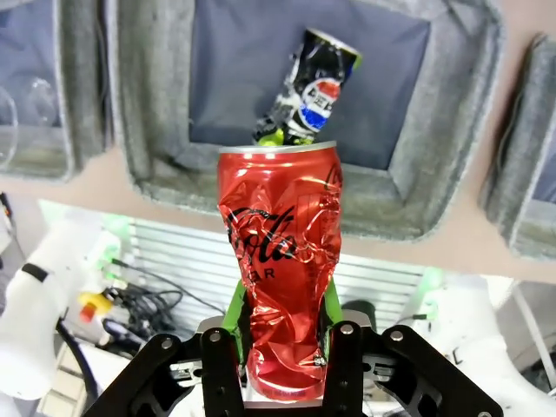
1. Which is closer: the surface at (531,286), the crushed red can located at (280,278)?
The crushed red can located at (280,278), by the look of it.
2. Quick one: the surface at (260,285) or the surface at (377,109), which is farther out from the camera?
Looks like the surface at (377,109).
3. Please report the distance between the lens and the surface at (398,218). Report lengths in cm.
Roughly 29.6 cm.
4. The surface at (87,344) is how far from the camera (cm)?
77.1 cm from the camera.
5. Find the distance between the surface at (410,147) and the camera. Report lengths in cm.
Looks like 28.5 cm.
